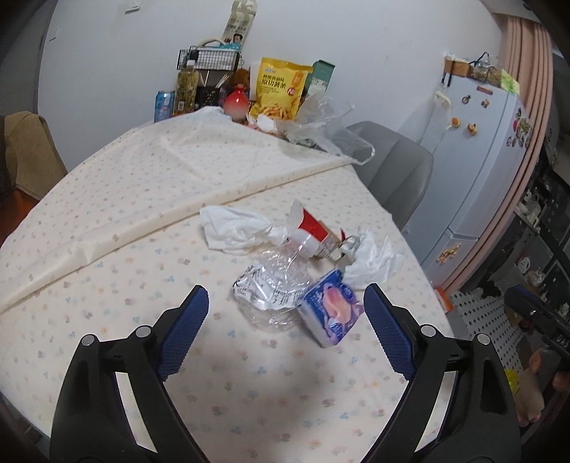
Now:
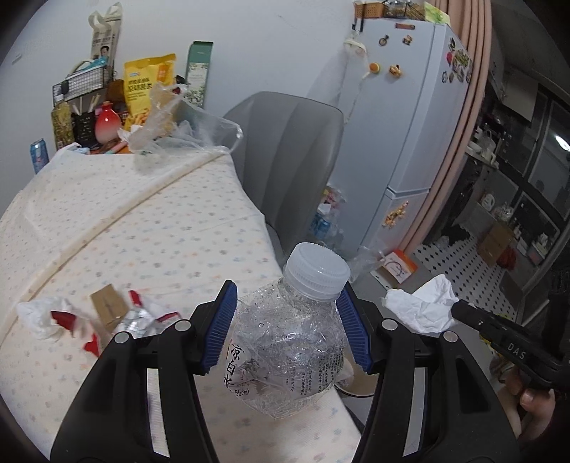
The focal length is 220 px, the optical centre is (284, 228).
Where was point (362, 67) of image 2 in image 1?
[445, 119]
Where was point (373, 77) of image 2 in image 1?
[453, 130]
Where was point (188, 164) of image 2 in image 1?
[331, 162]
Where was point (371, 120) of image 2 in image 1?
[445, 167]
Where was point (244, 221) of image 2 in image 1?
[382, 214]
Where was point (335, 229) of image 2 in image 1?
hidden
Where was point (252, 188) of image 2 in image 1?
hidden
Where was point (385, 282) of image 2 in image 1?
hidden
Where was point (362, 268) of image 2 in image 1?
hidden
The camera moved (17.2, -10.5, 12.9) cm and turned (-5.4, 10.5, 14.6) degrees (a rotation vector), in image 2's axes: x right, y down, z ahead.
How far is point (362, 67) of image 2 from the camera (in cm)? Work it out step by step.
Match in image 1: (445, 119)
Lens distortion: too large to triangulate
Depth ≈ 81.5 cm
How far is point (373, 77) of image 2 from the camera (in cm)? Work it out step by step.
Match in image 1: (453, 130)
Lens distortion: too large to triangulate
Depth ≈ 80.0 cm
